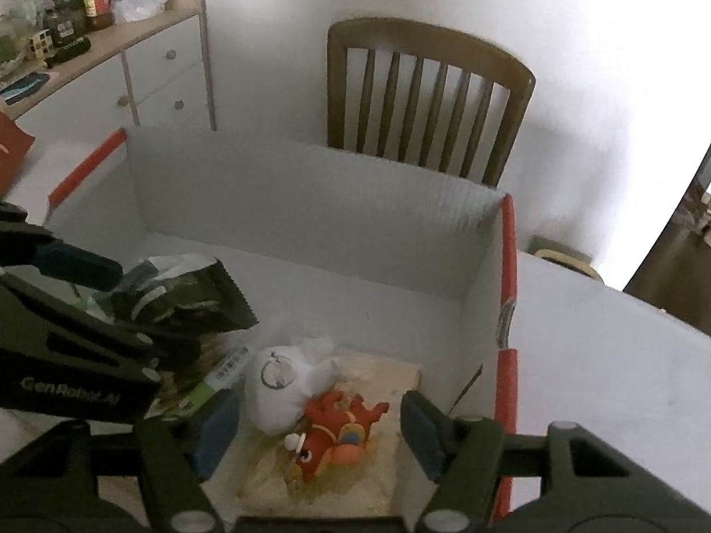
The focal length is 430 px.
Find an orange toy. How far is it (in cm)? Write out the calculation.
Location: (335, 439)
Edge pixels: (308, 425), (363, 455)
Size in the image = sqrt((363 - 308)^2 + (455 - 425)^2) = 63 px
Physical size ≈ 3.0 cm
Depth = focal length * physical size / size in the image = 430 * 3.0 / 63 = 20.5 cm
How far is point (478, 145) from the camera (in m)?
0.878
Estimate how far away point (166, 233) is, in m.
0.351
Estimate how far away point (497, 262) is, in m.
0.220
